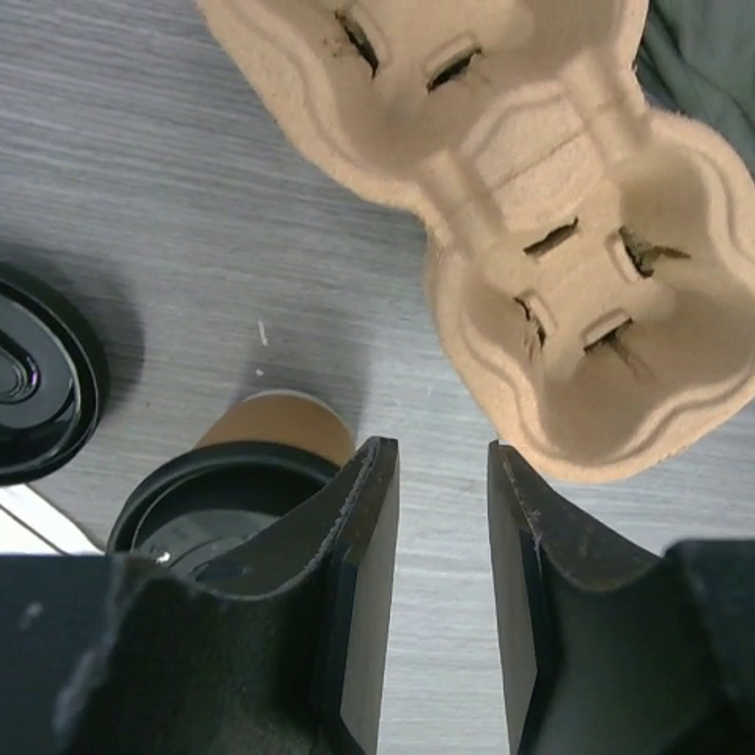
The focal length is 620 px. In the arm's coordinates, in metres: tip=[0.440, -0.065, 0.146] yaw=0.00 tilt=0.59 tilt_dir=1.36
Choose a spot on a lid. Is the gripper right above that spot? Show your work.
Lid: pixel (29, 362)
Where the gripper would land: (401, 336)
Offset right in the image ≈ -0.148 m
Offset up in the image ≈ -0.004 m
Image right, in the arm's axes = (cos(yaw), sin(yaw)) = (cos(0.00), sin(0.00)) = (1.000, 0.000)
Image up, in the arm's axes = (-sin(yaw), cos(yaw)) = (0.000, 1.000)
Move = offset right × image right + offset up × image up = -0.148 × (1.000, 0.000) + (-0.004) × (0.000, 1.000) = (-0.148, -0.004) m
Target = tip + move = (0.440, -0.065) + (-0.148, -0.004) = (0.292, -0.069) m
Length of the move = √((-0.148)² + (-0.004)²) = 0.148 m
Lined up (within 0.02 m)? 0.148 ≥ 0.02, so no
